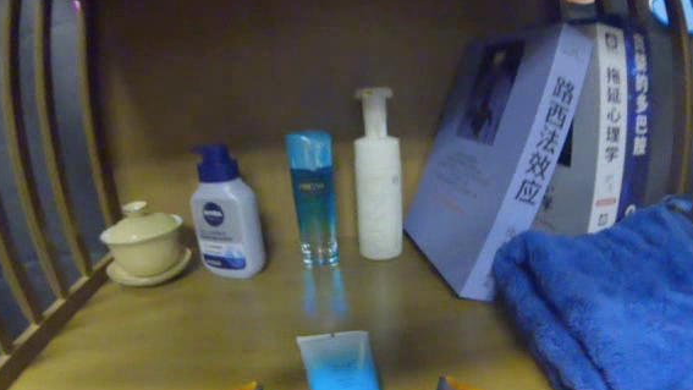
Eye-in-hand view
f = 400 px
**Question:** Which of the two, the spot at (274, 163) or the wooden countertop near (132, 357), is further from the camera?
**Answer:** the spot at (274, 163)

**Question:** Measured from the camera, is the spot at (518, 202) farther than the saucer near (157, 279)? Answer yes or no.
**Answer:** no

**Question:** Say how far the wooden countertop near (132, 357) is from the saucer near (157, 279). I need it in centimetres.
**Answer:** 11.7 cm

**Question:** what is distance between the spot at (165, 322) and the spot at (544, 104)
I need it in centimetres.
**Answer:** 34.7 cm

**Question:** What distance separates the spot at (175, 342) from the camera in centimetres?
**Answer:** 25.8 cm

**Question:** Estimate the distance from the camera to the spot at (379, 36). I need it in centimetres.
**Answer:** 39.3 cm

